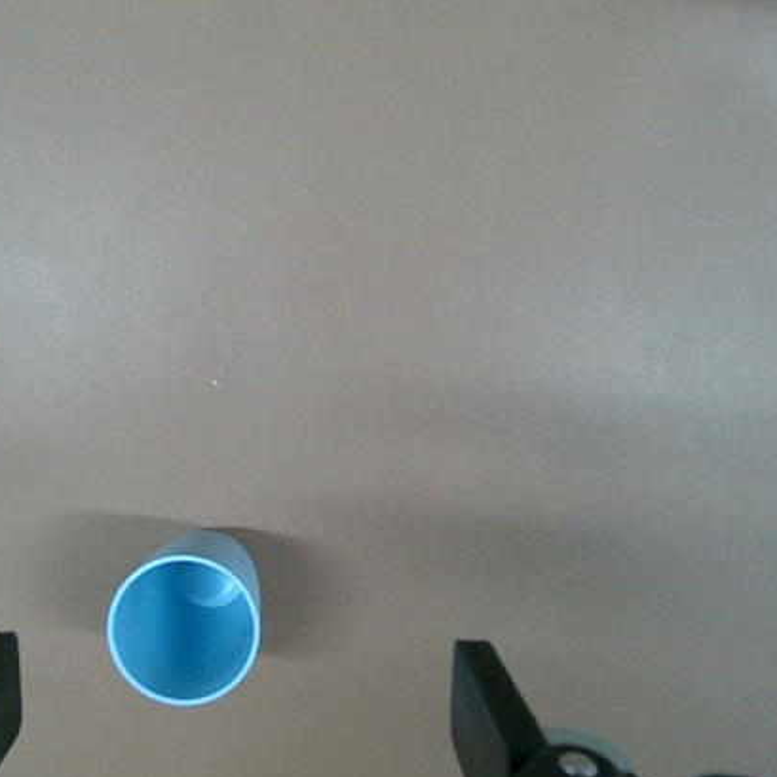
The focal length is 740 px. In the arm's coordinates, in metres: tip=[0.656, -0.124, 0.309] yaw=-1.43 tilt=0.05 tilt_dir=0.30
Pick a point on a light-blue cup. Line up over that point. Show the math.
Light-blue cup: at (187, 610)
Spot straight below the gripper: (272, 480)
Gap right in the picture ≈ -0.056 m
Gap up in the picture ≈ -0.082 m
Picture right, in the arm's axes = (cos(yaw), sin(yaw)) = (cos(-1.43), sin(-1.43)) = (0.140, -0.990)
Picture up, in the arm's axes = (-sin(yaw), cos(yaw)) = (0.990, 0.140)
Move = gap right × picture right + gap up × picture up = -0.056 × (0.140, -0.990) + (-0.082) × (0.990, 0.140) = (-0.089, 0.044) m
Goal = tip + move = (0.656, -0.124) + (-0.089, 0.044) = (0.567, -0.080) m
Distance to move = √((-0.089)² + 0.044²) = 0.099 m
Lined up to begin with (within 0.02 m)? 0.099 ≥ 0.02, so no
